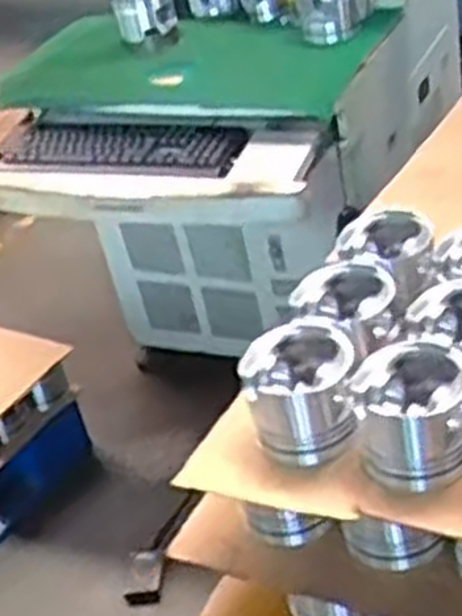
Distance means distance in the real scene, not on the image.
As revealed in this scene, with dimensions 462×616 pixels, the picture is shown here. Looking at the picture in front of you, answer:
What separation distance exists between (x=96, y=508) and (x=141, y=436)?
1.423ft

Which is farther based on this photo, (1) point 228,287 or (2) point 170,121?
(1) point 228,287

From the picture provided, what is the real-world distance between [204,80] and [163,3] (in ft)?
0.684

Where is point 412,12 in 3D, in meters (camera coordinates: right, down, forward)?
(0.364, -0.592, 2.007)

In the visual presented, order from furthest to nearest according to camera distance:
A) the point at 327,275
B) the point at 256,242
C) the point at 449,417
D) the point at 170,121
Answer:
the point at 256,242 → the point at 170,121 → the point at 327,275 → the point at 449,417

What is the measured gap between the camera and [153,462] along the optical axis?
260.2cm

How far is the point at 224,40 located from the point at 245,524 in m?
1.172

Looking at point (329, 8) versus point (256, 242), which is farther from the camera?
point (256, 242)

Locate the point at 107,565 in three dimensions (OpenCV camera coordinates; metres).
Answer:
(-0.238, 0.499, 1.965)

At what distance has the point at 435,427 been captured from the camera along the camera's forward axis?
88.9 centimetres

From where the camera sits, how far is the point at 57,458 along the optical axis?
86.68 inches

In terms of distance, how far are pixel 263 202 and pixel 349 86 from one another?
0.290 metres

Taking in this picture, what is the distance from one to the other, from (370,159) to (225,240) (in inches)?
15.78

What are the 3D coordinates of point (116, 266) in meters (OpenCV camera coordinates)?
(-0.268, -0.097, 2.439)

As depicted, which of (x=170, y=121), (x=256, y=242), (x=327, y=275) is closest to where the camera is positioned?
(x=327, y=275)

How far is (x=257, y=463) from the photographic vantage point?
1023 millimetres

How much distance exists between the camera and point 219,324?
235.8 centimetres

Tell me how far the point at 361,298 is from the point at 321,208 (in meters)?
0.830

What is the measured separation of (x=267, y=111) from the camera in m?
1.760

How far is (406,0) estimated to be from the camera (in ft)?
6.489

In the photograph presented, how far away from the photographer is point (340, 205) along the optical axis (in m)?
1.902

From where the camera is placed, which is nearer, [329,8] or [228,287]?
[329,8]

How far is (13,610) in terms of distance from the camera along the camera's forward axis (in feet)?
6.495
